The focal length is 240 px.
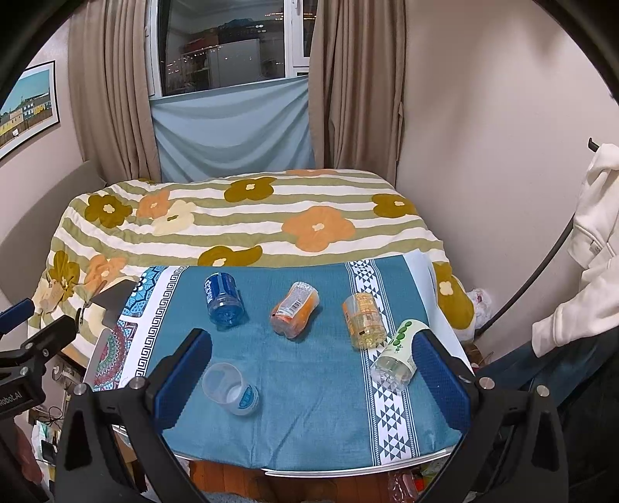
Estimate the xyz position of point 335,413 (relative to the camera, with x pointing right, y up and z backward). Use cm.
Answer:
(3.7, -22.1, -30.2)

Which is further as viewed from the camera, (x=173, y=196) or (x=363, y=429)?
(x=173, y=196)

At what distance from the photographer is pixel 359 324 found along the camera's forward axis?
1.179ft

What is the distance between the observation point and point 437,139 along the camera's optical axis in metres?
0.911

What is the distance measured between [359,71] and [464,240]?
1.099 m

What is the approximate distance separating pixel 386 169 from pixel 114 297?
1.607 meters

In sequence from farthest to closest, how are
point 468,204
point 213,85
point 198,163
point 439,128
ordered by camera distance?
1. point 198,163
2. point 213,85
3. point 439,128
4. point 468,204

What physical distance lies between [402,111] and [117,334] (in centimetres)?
161.7

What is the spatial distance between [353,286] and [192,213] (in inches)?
34.99

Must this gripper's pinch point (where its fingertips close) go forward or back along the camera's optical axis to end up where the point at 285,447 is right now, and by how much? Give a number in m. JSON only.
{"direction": "forward", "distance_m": 0.133}

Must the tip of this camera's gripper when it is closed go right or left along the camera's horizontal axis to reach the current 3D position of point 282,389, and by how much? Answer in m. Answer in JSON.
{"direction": "left", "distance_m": 0.045}

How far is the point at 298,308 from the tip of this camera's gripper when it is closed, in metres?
0.255

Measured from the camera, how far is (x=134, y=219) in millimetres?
1006

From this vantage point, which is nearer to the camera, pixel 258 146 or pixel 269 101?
pixel 269 101

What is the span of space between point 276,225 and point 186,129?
106.3 cm

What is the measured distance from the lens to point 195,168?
1.454 m

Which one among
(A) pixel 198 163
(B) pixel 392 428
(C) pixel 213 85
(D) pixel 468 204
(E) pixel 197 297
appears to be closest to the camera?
(B) pixel 392 428

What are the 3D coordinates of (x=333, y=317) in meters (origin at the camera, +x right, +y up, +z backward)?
(0.041, -0.098, -0.430)

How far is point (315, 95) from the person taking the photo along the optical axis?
1127 mm

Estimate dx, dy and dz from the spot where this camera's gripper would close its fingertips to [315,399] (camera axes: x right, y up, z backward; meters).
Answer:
(0.005, -0.168, -0.190)

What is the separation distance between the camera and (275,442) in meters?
0.267

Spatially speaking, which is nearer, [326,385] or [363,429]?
[363,429]

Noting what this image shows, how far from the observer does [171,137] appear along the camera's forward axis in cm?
125.6

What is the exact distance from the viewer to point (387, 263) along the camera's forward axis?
534 mm

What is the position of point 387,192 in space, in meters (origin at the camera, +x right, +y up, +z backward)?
(0.396, 0.374, -1.155)

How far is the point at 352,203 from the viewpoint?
3.485 feet

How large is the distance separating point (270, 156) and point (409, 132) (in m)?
0.922
